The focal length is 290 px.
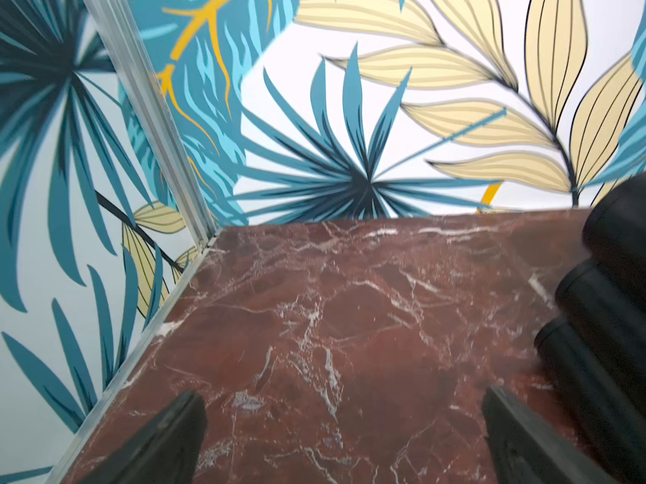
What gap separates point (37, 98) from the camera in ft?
1.04

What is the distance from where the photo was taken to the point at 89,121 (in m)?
0.37

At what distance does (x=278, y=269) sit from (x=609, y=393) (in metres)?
0.36

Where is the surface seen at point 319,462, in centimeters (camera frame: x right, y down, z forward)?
(-0.2, 16.7, 24.1)

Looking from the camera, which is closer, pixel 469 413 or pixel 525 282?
pixel 469 413

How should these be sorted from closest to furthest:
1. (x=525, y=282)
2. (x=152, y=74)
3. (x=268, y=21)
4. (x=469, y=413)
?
(x=469, y=413), (x=525, y=282), (x=268, y=21), (x=152, y=74)

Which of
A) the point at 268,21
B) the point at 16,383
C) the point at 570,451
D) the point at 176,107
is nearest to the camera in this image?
the point at 570,451

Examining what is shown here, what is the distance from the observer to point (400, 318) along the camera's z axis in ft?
1.10

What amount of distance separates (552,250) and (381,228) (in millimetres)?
239

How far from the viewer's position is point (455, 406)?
255mm

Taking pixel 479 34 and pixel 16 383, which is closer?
pixel 16 383

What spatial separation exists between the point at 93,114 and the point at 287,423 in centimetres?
40.7

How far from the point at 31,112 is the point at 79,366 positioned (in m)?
0.26

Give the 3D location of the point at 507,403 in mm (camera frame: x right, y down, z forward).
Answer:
(53, 43, 80)

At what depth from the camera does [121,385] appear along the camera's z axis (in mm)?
328

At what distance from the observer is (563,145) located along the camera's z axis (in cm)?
42.6

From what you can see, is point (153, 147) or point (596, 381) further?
point (153, 147)

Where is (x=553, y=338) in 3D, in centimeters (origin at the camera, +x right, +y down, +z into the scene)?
(19.0, 7.4, 22.9)

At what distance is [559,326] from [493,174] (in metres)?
0.31

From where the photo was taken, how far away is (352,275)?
1.316 feet

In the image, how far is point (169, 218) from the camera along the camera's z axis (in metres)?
0.51

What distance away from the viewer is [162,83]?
0.45 metres

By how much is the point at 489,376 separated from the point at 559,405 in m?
0.06
